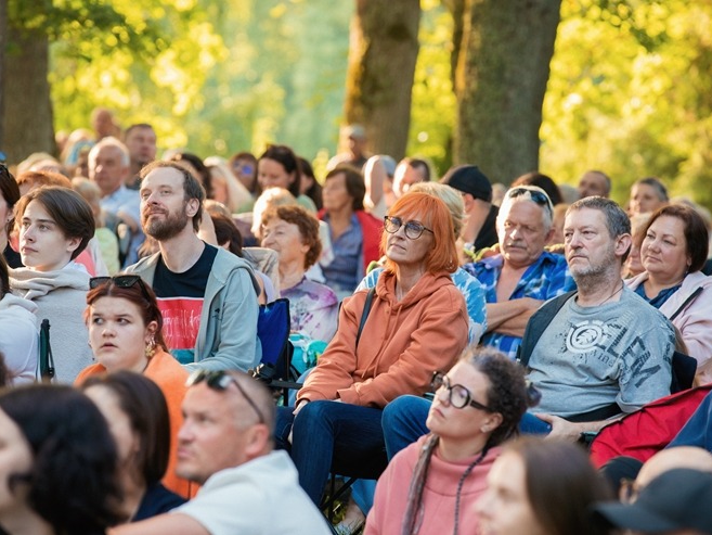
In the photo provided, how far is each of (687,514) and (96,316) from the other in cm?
476

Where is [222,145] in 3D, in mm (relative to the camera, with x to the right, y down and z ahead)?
(-4426, -4030, 77904)

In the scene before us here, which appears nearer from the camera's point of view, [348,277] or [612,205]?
[612,205]

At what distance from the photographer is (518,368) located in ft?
30.8

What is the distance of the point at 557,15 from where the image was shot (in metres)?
24.5

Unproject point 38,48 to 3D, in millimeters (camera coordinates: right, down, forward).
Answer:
(-3989, -2750, 29487)

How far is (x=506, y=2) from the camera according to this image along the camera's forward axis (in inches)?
947

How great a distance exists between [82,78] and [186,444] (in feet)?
129

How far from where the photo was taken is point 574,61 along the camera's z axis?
4752 centimetres

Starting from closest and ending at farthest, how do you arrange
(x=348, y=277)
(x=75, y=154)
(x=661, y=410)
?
(x=661, y=410)
(x=348, y=277)
(x=75, y=154)

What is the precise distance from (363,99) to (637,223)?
13.5 metres

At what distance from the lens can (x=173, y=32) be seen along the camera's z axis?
50.8 meters

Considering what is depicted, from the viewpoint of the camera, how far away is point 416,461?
9.25m

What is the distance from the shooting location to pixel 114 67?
1791 inches

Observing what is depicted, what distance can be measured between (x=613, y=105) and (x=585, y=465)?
144 feet

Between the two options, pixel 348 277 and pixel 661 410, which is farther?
pixel 348 277

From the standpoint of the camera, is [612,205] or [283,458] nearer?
[283,458]

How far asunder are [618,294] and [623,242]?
0.35 meters

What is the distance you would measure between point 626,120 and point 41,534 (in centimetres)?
4839

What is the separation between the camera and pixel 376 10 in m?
28.9

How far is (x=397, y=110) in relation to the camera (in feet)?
96.0

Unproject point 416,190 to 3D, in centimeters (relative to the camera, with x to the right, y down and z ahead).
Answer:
(35, -44, 1338)

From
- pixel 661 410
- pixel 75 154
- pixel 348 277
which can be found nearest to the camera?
pixel 661 410
